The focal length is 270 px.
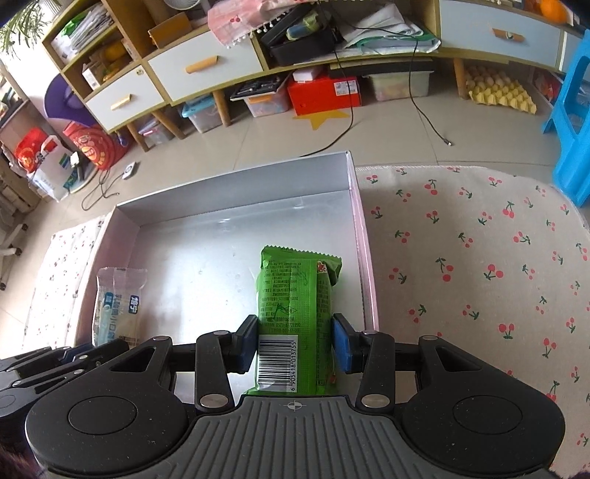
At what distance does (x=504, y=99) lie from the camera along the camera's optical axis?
635 mm

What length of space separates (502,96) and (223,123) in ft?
3.429

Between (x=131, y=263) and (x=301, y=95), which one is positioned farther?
(x=301, y=95)

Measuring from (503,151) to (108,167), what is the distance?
5.483 feet

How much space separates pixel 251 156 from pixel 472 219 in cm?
74.4

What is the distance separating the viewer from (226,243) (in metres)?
0.244

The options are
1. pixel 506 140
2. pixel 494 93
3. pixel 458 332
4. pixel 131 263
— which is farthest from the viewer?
pixel 494 93

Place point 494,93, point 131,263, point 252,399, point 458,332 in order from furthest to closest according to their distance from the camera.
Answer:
point 494,93, point 131,263, point 458,332, point 252,399

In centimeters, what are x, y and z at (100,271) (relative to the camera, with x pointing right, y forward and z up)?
(-18.1, 20.8, -1.6)

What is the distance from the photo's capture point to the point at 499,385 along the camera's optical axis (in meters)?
0.052

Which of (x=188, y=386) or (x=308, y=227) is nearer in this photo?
(x=188, y=386)

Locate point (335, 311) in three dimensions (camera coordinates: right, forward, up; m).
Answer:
(0.027, 0.189, -0.040)

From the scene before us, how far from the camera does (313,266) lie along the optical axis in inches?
5.36

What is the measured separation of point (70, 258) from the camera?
320mm

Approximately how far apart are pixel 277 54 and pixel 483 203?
2.421ft

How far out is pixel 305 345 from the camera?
4.77 inches

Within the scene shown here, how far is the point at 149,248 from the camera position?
0.873 ft

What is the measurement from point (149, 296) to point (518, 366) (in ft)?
1.038

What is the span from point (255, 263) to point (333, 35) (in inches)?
29.90

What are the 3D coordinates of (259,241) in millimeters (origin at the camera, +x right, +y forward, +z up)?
(-31, 235, 10)

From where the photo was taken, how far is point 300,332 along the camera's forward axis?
124 mm

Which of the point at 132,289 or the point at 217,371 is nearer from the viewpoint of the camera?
the point at 217,371

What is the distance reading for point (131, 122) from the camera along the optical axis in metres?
0.922
